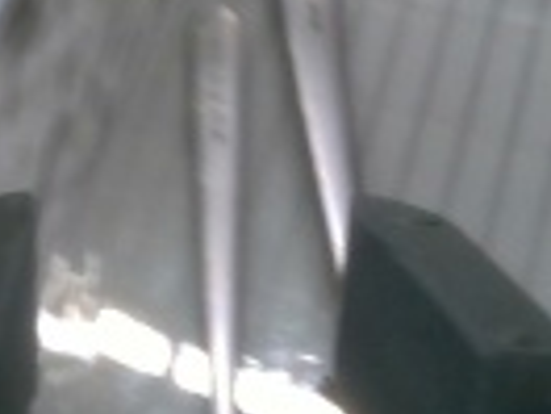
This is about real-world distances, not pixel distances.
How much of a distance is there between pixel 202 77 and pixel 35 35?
71 mm

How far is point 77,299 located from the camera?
200 millimetres

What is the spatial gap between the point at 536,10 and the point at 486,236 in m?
0.060

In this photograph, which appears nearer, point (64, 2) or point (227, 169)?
point (64, 2)

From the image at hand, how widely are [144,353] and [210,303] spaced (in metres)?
0.018

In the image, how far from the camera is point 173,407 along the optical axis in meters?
0.193

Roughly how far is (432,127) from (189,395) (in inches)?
3.29

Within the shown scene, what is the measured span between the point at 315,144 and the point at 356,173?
11 mm

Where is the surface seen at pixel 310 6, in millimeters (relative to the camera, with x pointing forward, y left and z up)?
(226, -8, 49)

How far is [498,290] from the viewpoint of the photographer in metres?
0.085

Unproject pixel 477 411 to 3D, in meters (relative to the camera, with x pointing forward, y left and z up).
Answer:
(0.076, -0.016, -0.016)

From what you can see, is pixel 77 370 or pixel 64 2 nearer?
pixel 64 2

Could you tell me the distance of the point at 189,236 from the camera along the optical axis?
20.8 cm

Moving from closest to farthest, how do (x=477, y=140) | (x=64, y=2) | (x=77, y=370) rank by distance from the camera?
(x=64, y=2) < (x=77, y=370) < (x=477, y=140)

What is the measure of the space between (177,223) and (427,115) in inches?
2.51

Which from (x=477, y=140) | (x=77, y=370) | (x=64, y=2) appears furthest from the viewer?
(x=477, y=140)

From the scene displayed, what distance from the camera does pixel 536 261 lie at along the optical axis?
21.0 centimetres

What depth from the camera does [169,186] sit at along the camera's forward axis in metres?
0.212

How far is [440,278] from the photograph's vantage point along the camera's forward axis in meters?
0.086

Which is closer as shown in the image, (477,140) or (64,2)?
(64,2)

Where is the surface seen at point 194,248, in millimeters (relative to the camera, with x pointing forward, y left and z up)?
(207, 19, -9)

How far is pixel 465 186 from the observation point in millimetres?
216

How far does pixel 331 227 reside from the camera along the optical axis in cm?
20.8
